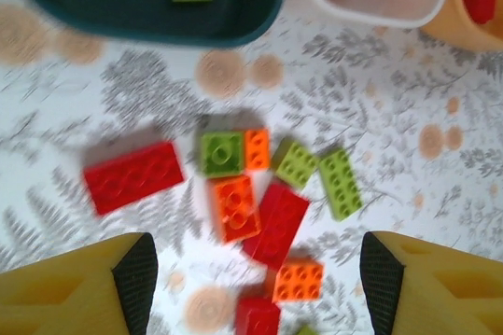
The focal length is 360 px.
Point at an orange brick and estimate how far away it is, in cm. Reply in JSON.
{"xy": [255, 138], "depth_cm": 27.7}
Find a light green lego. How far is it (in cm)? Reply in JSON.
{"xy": [336, 172], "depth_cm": 33.6}
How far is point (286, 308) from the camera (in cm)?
32.7
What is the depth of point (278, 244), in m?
0.297
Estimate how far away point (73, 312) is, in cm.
5.7
